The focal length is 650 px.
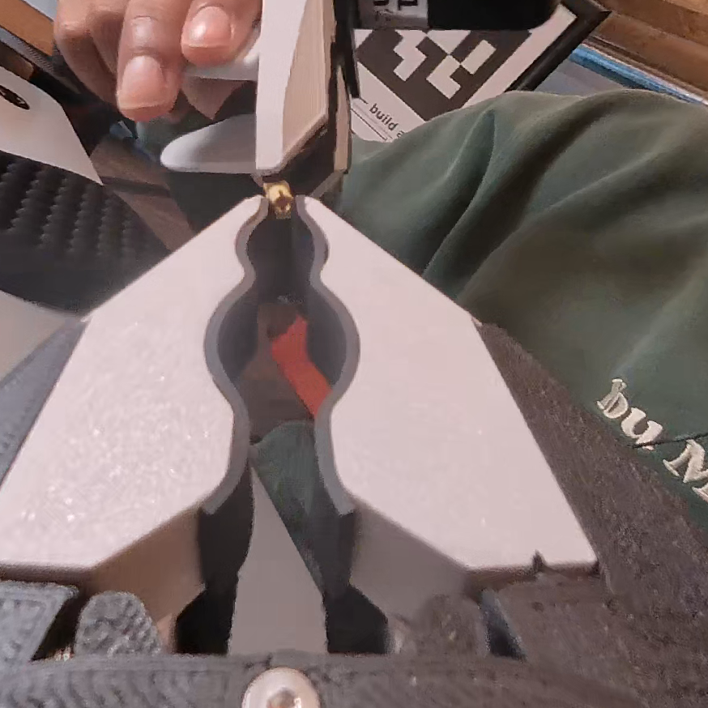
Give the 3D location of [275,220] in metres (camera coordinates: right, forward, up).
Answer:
(-0.016, 0.127, 0.028)

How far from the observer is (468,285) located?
37.2cm

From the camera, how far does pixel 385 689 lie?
0.06 meters

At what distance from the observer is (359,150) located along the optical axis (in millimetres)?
474

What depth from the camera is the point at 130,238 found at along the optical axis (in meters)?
0.41

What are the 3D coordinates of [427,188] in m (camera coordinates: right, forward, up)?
(0.046, 0.424, 0.113)

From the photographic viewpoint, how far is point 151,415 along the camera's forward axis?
0.263 ft

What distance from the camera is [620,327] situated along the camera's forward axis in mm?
325

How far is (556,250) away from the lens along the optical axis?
1.174 feet

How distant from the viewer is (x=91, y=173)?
0.51m

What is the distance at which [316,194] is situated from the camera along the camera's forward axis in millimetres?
159

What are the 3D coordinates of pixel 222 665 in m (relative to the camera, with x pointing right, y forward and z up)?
(-0.011, 0.056, -0.024)
